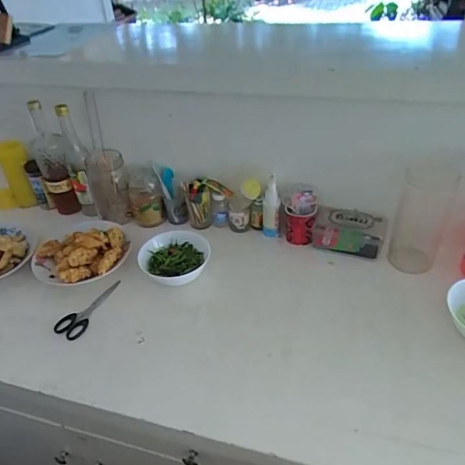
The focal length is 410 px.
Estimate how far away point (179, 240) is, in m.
0.841
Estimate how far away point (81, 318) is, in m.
0.804
